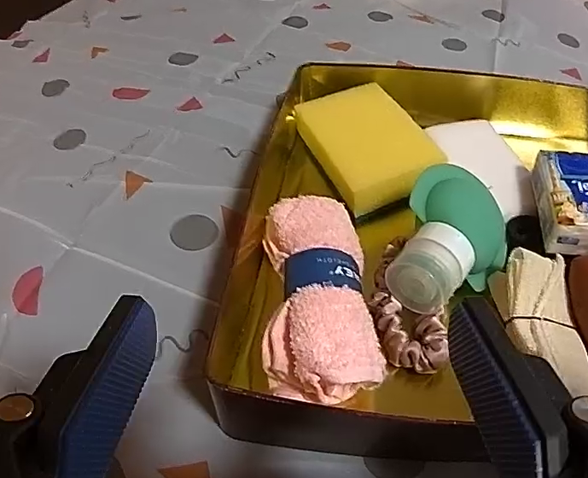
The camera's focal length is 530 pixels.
depth difference (the surface at column 173, row 77 farther than the surface at column 330, row 231) (centimeters): 19.0
the surface at column 549, row 346 distance from viewpoint (centimeters): 23.5
extra depth of the surface at column 262, row 22 over the surface at column 164, row 428 (centimeters): 30.7
the surface at column 332, row 292 vs the surface at column 166, row 2 farther: surface at column 166, row 2
3D dist the surface at column 164, row 428 to the surface at column 332, row 292 (centimeters): 10.8
